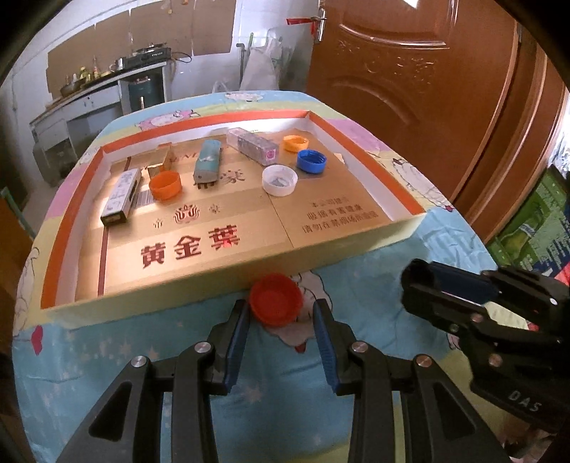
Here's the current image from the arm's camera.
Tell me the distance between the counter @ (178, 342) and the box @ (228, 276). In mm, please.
around 51 mm
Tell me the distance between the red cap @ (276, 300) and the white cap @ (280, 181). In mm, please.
around 110 mm
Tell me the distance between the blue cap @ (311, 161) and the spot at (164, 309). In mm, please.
around 197 mm
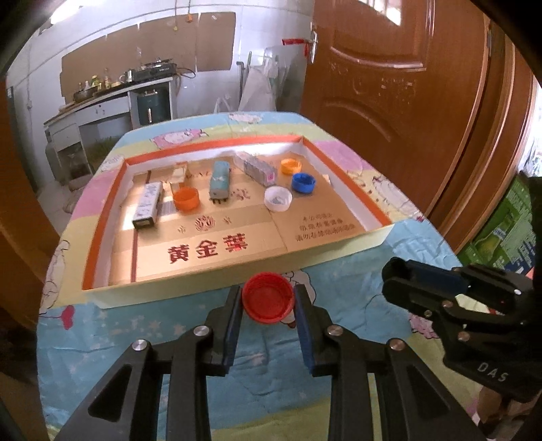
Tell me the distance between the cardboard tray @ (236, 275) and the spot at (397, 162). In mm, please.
around 635 mm
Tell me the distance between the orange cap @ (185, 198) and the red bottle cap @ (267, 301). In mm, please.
around 162 mm
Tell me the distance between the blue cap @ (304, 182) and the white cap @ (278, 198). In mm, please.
around 54 mm
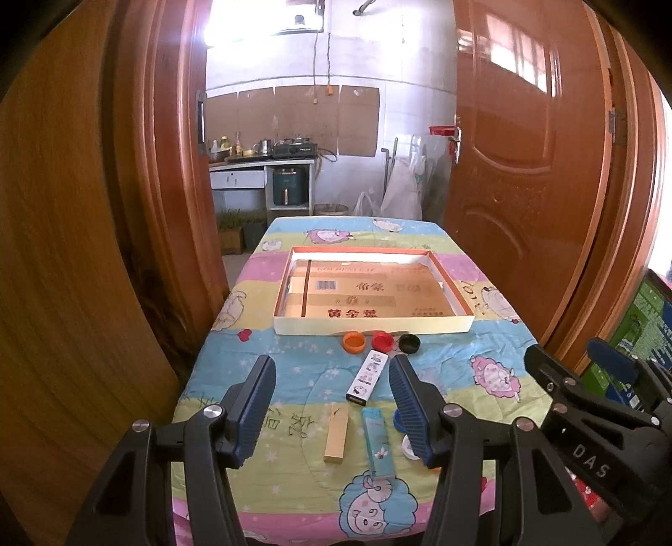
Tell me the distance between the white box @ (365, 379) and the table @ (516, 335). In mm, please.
around 288 mm
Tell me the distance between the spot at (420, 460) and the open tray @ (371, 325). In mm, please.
around 193 mm
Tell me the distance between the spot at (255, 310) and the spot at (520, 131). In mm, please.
around 926 mm
